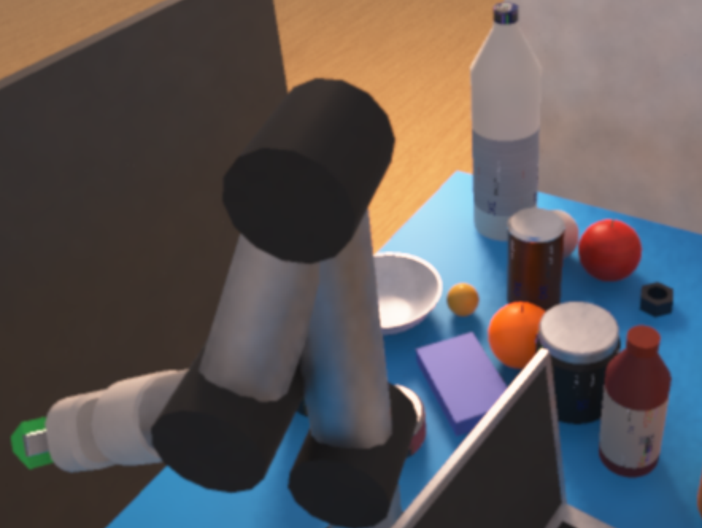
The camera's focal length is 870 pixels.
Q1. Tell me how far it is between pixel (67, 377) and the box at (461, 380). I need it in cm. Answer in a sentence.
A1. That's roughly 56.8 cm.

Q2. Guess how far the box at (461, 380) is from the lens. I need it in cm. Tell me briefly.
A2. Approximately 94.0 cm.

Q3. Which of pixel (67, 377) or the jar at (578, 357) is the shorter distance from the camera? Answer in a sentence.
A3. The nearer one is the jar at (578, 357).

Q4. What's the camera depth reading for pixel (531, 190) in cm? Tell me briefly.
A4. 112.8 cm or so.

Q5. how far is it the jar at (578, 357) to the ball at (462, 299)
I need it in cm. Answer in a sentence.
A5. It's about 21.5 cm.

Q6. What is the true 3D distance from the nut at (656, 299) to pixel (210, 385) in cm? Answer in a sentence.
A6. My estimate is 62.4 cm.

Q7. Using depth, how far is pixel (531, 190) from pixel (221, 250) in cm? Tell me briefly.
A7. Just about 53.0 cm.

